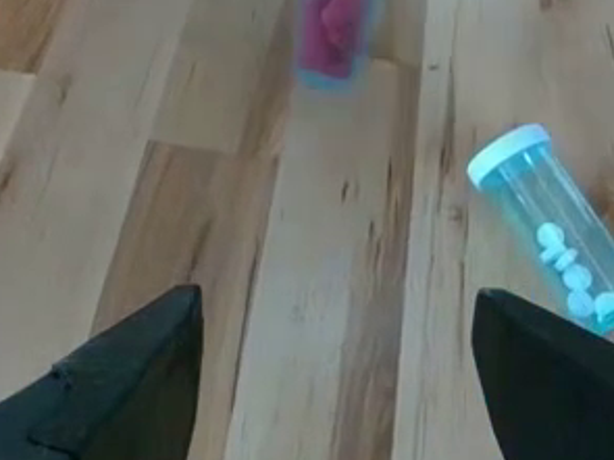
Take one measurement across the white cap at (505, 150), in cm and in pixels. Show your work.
Physical size ≈ 2.6 cm
Endpoints: (468, 177), (541, 126)
Size in pixels = √((541 - 468)² + (177 - 126)²) = 89 px
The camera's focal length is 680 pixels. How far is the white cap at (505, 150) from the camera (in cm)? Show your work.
Depth = focal length · physical size / size in pixels = 680 · 2.6 / 89 = 19.9 cm
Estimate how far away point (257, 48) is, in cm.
24.2
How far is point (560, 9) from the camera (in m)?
0.260
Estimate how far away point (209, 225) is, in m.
0.208
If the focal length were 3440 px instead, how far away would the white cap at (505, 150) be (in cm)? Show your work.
Depth = focal length · physical size / size in pixels = 3440 · 2.6 / 89 = 100.5 cm
